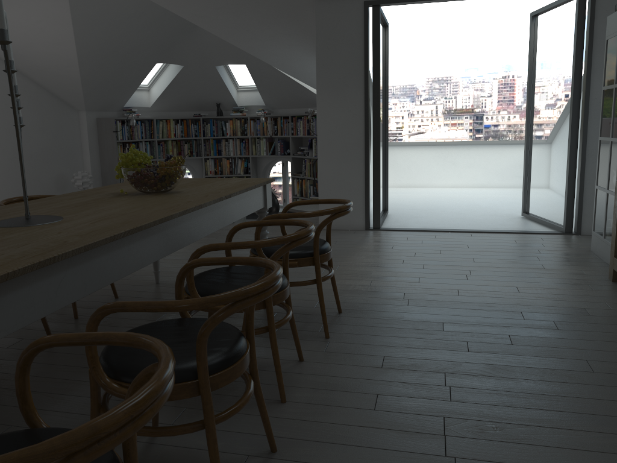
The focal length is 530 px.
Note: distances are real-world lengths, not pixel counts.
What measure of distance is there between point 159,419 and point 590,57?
501 centimetres

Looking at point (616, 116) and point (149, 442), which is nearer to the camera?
point (149, 442)

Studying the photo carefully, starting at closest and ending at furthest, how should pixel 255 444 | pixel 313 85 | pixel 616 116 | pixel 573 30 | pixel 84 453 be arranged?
pixel 84 453 < pixel 255 444 < pixel 313 85 < pixel 616 116 < pixel 573 30

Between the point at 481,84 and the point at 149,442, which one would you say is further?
the point at 481,84

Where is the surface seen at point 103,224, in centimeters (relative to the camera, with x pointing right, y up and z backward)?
(-81, -4, -210)

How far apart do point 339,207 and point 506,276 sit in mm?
1834

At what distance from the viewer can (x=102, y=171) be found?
9.40 metres

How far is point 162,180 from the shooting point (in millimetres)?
2919

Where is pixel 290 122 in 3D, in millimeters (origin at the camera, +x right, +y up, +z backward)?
(-345, 1751, -10022)

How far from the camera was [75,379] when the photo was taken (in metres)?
2.54

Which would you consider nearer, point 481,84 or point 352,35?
point 352,35

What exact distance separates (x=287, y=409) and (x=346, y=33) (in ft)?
14.3

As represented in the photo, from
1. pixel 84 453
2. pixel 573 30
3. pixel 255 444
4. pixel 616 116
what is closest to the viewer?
pixel 84 453

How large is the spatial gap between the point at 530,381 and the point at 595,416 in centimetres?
33

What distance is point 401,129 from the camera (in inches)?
887

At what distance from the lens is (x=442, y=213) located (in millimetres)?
6839

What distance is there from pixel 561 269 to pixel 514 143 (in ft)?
17.5

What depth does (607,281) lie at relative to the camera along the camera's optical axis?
151 inches

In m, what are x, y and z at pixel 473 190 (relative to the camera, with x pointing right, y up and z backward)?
(2.78, 0.42, -8.99)

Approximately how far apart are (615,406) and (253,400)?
1500 mm

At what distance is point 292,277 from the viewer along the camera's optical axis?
4.14 metres

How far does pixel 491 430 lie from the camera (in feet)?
6.68

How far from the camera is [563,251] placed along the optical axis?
4.74 m
